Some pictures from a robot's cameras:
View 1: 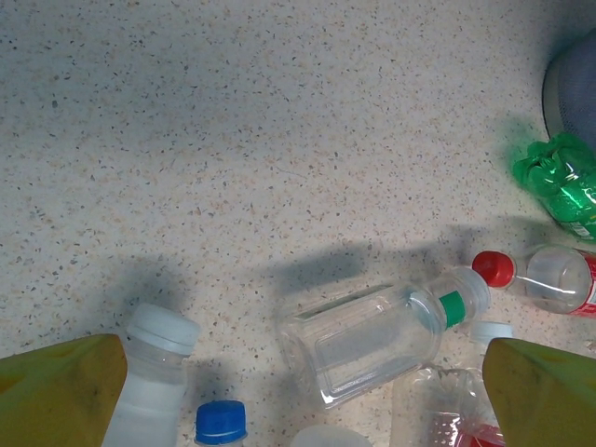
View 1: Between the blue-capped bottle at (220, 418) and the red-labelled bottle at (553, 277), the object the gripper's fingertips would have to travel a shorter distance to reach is the blue-capped bottle.
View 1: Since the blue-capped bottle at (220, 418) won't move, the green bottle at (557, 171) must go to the left in the image to meet it.
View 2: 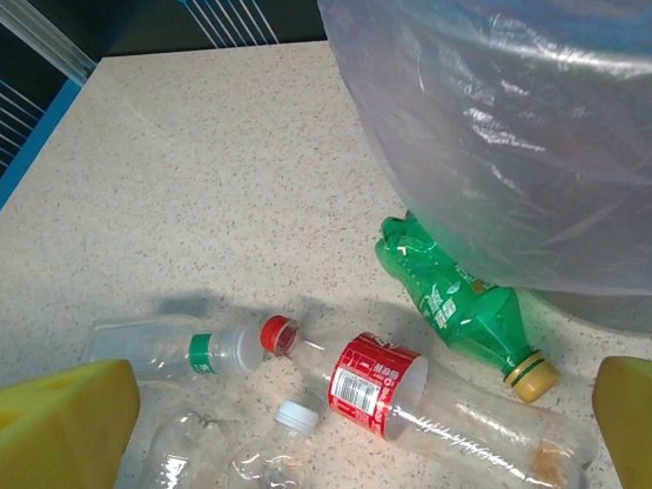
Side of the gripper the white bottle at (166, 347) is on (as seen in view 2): left
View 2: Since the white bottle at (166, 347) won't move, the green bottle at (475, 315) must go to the left in the image to meet it.
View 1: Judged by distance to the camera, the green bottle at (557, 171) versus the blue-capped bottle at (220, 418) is farther.
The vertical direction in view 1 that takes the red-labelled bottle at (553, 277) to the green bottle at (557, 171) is up.
